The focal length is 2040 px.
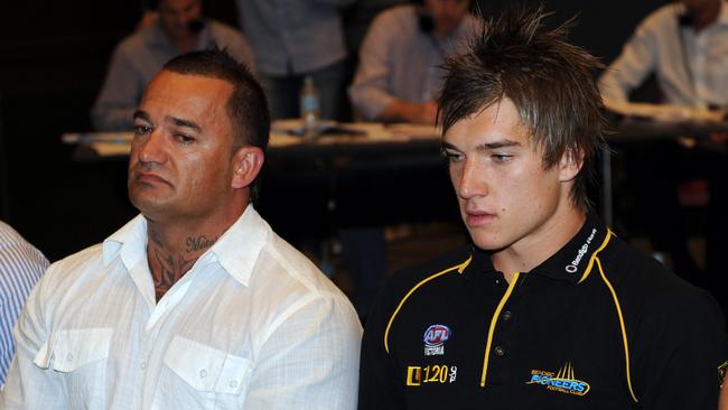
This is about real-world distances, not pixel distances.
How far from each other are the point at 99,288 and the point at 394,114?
17.4 feet

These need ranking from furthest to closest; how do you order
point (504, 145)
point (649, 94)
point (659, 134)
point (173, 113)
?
point (649, 94), point (659, 134), point (173, 113), point (504, 145)

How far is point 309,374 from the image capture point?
4025 millimetres

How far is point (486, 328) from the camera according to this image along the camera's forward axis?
378cm

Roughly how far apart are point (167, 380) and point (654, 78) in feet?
29.3

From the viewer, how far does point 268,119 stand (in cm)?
474

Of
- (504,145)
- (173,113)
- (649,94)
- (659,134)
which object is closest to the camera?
(504,145)

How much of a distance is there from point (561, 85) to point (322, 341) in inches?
28.6

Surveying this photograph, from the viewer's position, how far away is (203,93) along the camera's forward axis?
450 cm

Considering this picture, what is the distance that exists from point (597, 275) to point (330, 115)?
7.17 meters

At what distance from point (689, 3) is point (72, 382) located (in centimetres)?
653

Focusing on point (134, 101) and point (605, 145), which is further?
point (134, 101)

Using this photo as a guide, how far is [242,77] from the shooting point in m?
4.64

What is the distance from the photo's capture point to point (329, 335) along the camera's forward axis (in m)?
4.09

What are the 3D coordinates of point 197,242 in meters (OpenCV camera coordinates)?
(-0.37, 0.08, 4.55)

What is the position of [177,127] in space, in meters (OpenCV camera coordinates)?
(-0.41, -0.17, 4.47)

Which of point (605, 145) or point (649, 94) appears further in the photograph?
point (649, 94)

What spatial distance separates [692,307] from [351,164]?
5.57m

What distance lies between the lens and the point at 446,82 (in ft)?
12.9

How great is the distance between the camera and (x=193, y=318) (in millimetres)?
4262

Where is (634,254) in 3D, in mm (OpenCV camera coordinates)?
(502, 92, 3782)

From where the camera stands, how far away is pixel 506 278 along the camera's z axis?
3.86 metres

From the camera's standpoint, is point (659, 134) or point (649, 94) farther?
point (649, 94)
